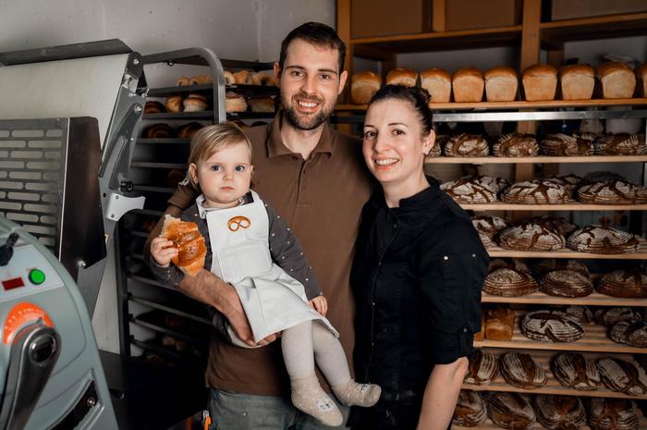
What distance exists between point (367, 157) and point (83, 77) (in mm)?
884

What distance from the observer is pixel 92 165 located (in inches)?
57.5

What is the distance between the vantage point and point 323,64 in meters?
1.79

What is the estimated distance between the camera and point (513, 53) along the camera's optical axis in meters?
4.11

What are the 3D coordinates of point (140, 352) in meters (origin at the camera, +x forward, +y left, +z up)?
(2.95, 0.96, -0.73)

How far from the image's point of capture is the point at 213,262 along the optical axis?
5.33 feet

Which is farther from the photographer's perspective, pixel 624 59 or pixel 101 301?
pixel 624 59

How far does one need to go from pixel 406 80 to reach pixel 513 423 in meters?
1.93

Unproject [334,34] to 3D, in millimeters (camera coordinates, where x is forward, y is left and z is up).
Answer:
(1818, -35, 585)

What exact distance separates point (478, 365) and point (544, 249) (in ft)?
2.33

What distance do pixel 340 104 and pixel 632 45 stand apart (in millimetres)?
2130

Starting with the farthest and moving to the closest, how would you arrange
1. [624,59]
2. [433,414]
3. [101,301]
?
[624,59], [101,301], [433,414]

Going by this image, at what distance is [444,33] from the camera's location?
3.39 metres

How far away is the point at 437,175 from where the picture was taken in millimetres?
3613

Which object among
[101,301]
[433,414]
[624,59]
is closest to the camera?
[433,414]

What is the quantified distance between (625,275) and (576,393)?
657mm

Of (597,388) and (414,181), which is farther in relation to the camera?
(597,388)

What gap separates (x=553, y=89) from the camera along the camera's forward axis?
9.89 feet

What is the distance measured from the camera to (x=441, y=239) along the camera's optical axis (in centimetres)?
150

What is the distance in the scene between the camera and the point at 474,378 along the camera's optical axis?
2.93m

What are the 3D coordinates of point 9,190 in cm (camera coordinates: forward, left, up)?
(152, 85, 7)

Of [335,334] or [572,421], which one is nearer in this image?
[335,334]

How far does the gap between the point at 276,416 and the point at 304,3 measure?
324 cm
